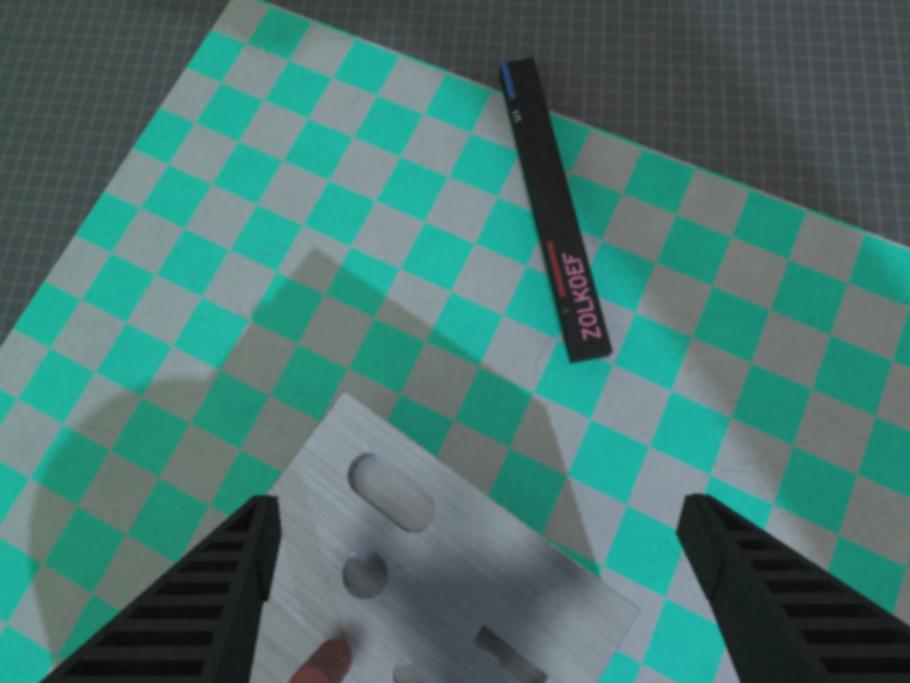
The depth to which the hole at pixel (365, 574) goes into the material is 1.0 cm.
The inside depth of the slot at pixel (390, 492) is 1.8 cm.
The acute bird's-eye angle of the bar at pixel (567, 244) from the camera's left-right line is 79°.
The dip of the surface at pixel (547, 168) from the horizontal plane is 0°.
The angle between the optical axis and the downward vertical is 13°.
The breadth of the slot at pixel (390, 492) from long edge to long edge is 1.7 cm.
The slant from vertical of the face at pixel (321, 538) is 90°.
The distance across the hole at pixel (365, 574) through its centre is 1.8 cm.
